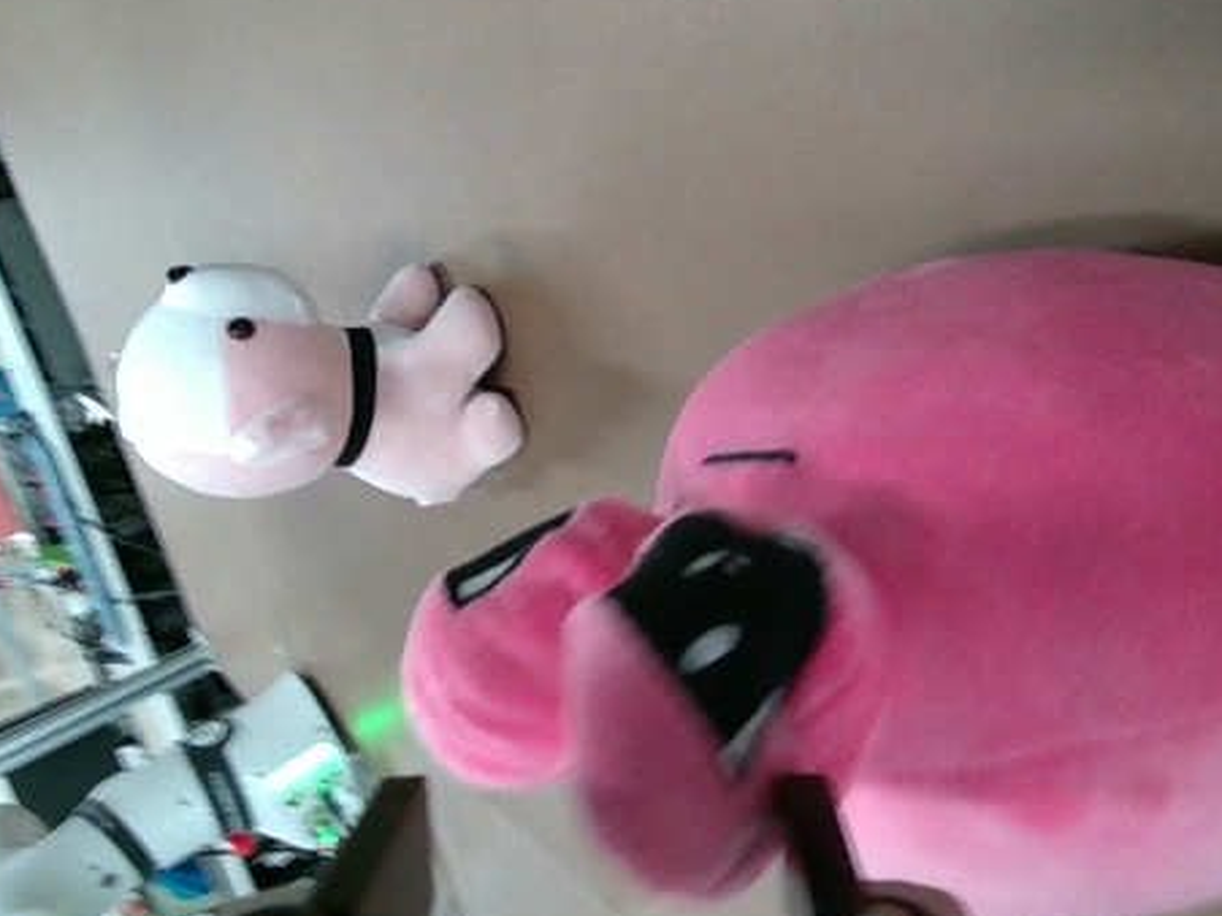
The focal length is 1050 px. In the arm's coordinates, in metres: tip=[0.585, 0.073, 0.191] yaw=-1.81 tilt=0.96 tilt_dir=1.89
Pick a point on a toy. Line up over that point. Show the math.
Toy: pixel (1096, 575)
Spot straight below the gripper: (1200, 411)
Offset right in the picture ≈ 0.032 m, ignoring height (the point only appears left of the landing spot because of the viewpoint)
Offset up in the picture ≈ 0.028 m, ignoring height (the point only appears below the landing spot because of the viewpoint)
Picture right, in the arm's axes = (cos(yaw), sin(yaw)) = (cos(-1.81), sin(-1.81)) = (-0.237, -0.972)
Picture up, in the arm's axes = (-sin(yaw), cos(yaw)) = (0.972, -0.237)
Move = offset right × picture right + offset up × picture up = 0.032 × (-0.237, -0.972) + 0.028 × (0.972, -0.237) = (0.020, -0.038) m
Target = tip + move = (0.585, 0.073) + (0.020, -0.038) = (0.605, 0.035) m
Length of the move = √(0.020² + (-0.038)²) = 0.043 m
Lined up already (within 0.02 m)? 0.043 ≥ 0.02, so no
